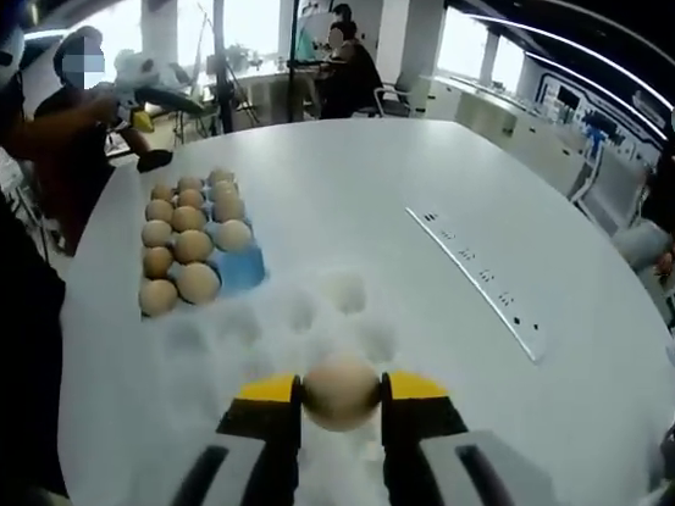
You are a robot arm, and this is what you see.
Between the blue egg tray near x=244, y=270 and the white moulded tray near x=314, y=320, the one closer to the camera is the white moulded tray.
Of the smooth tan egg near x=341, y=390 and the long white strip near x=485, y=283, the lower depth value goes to the smooth tan egg.
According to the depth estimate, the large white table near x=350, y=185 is 0.424 m from the camera.
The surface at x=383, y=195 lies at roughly 0.411 m from the camera.
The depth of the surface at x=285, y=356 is 0.187 m.
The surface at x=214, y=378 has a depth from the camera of 0.166 m.
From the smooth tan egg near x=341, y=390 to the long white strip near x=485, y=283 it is 0.279 m.
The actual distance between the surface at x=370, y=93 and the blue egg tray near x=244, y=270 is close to 2.064 m.
